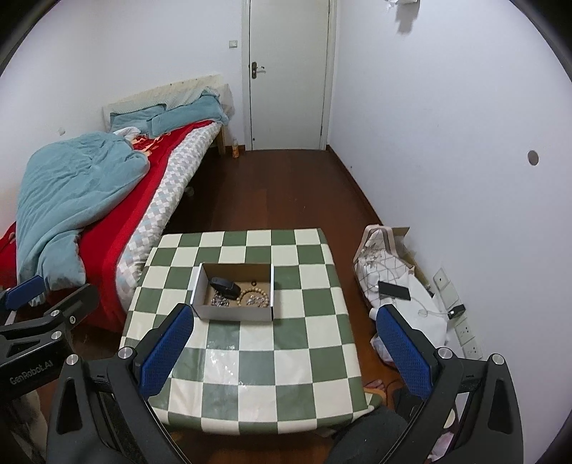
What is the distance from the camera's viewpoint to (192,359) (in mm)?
399

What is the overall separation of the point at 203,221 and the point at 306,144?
156.9 centimetres

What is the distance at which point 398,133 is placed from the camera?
1002 mm

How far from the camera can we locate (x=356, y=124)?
59.89 inches

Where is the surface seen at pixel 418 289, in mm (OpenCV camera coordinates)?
(576, 203, 810)

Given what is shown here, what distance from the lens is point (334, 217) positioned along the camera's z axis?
1480 millimetres

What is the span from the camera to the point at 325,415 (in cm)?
32.6

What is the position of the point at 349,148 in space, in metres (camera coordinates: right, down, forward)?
(0.572, -0.830, 1.754)

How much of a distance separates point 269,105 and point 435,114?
1.769 metres

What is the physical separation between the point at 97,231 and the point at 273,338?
2.360ft

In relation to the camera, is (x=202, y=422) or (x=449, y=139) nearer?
(x=202, y=422)

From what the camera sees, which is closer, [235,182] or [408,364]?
[408,364]

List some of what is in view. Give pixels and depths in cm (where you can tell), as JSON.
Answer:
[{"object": "wooden bead bracelet", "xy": [247, 296]}, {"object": "green-and-white checked table", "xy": [257, 371], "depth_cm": 39.4}, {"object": "shallow cardboard box", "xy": [234, 312], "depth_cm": 44.5}, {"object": "black case", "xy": [224, 286], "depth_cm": 49.0}]

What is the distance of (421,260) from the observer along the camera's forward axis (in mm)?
922

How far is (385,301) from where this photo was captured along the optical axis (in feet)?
2.593

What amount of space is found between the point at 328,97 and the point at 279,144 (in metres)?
0.772

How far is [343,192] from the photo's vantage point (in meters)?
1.729
